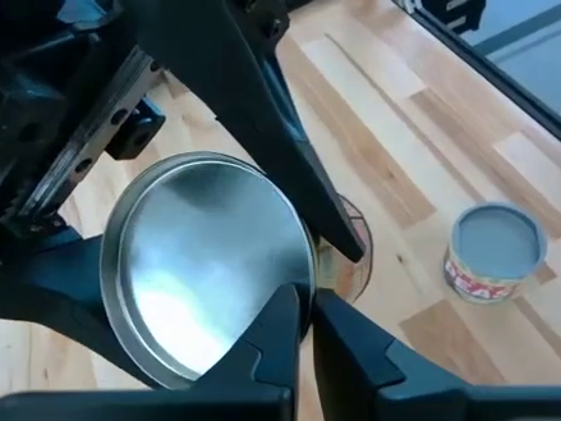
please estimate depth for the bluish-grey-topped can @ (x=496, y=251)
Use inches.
12in
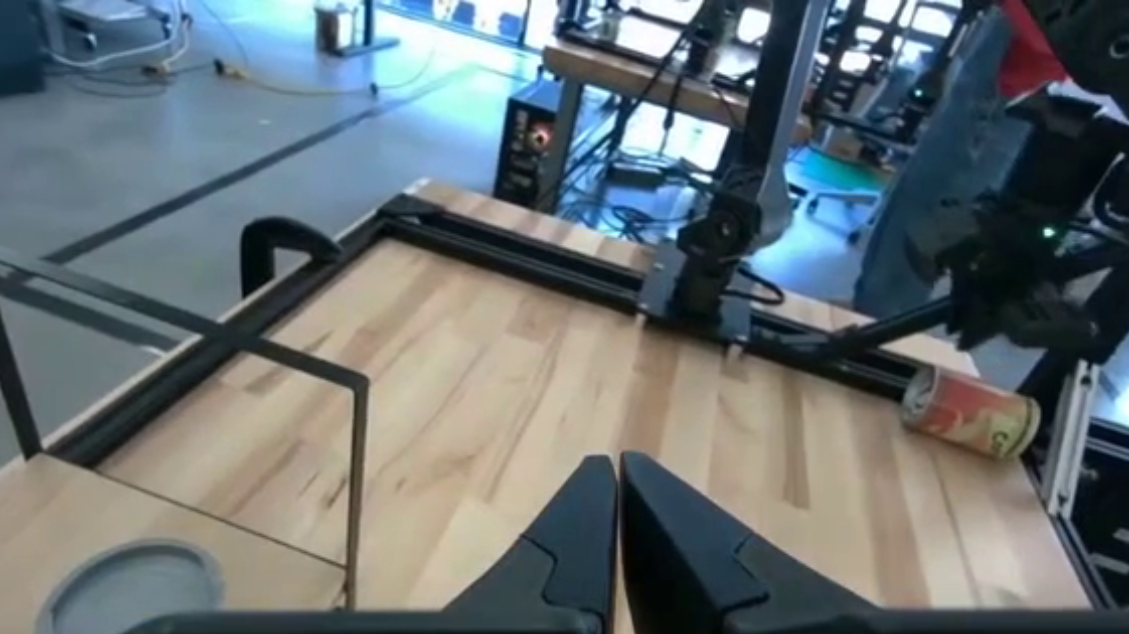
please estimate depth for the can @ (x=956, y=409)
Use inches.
25in
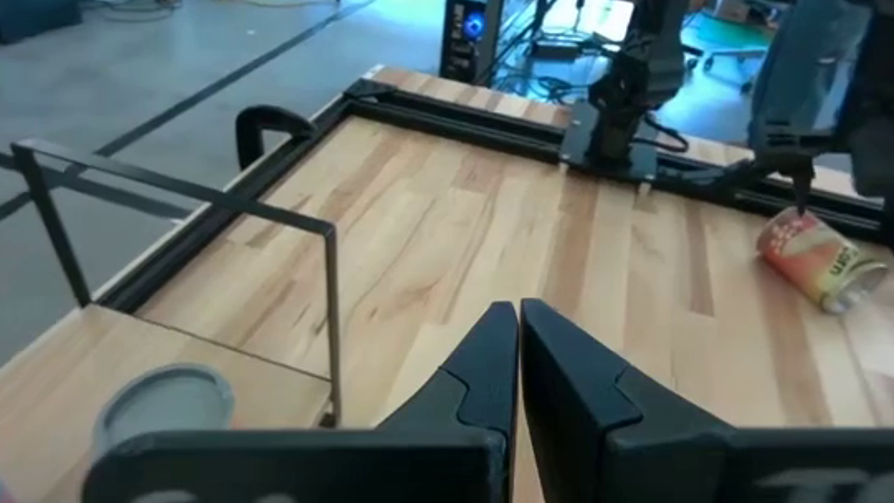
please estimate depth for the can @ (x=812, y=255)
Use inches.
22in
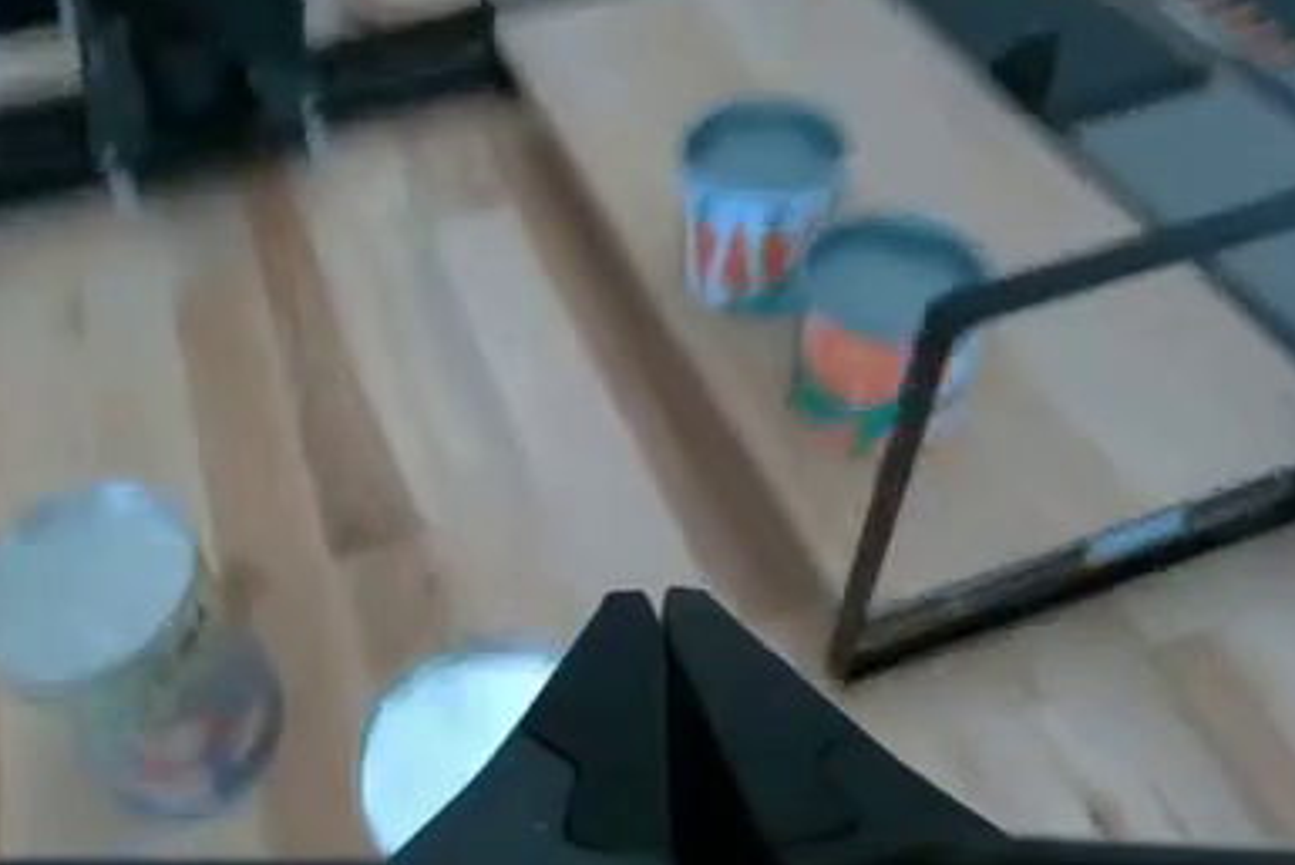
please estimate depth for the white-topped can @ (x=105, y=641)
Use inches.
12in
